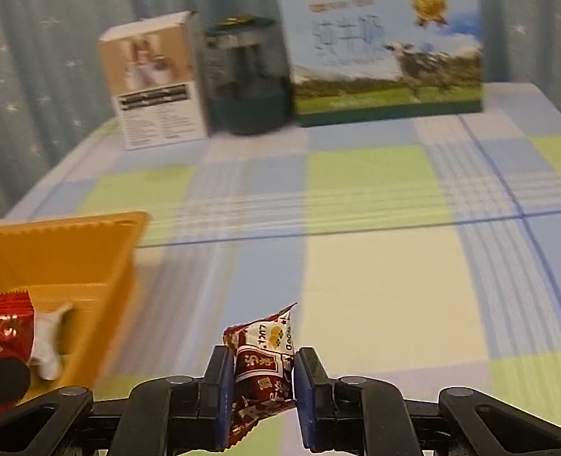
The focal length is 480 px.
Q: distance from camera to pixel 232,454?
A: 11.6in
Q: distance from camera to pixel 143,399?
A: 3.4in
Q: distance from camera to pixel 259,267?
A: 17.8in
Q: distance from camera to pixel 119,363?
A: 14.8in
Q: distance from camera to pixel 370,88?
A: 25.9in
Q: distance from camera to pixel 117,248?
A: 17.7in
